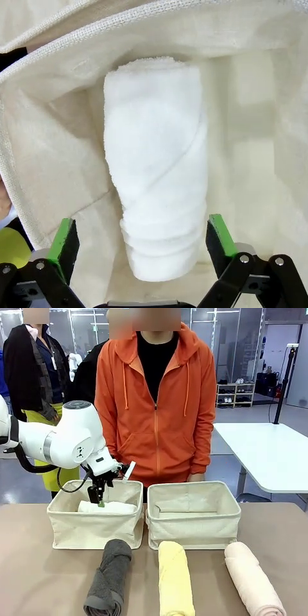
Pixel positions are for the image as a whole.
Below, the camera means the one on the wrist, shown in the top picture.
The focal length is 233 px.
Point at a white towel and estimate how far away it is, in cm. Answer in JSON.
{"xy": [155, 167], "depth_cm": 16.7}
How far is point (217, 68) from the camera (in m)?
0.198
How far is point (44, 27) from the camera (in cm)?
11.9
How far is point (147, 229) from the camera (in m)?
0.187
